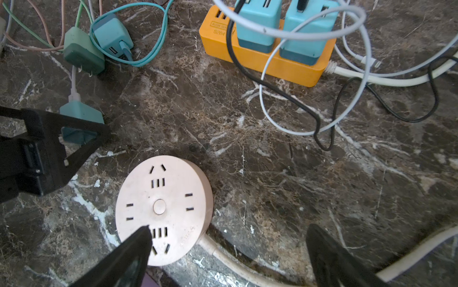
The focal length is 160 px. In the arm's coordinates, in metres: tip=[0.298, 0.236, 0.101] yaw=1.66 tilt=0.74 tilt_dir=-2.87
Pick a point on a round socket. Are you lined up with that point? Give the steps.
Round socket: at (170, 198)
Going straight down, the gripper lands at: (240, 211)
Gap right in the image: about -0.069 m
Gap up in the image: about 0.015 m
Image right, in the arm's axes = (cos(yaw), sin(yaw)) = (cos(1.66), sin(1.66)) = (-0.089, 0.996)
Image up, in the arm's axes = (-sin(yaw), cos(yaw)) = (-0.996, -0.089)
Move = gap right * image right + gap up * image up = -0.069 * (-0.089, 0.996) + 0.015 * (-0.996, -0.089) = (-0.009, -0.070) m
New position = tip + move = (0.298, 0.236) + (-0.009, -0.070) = (0.289, 0.166) m
Distance to move = sqrt((-0.009)^2 + (-0.070)^2) = 0.071 m
Lined up (within 0.02 m)? 0.071 >= 0.02, so no
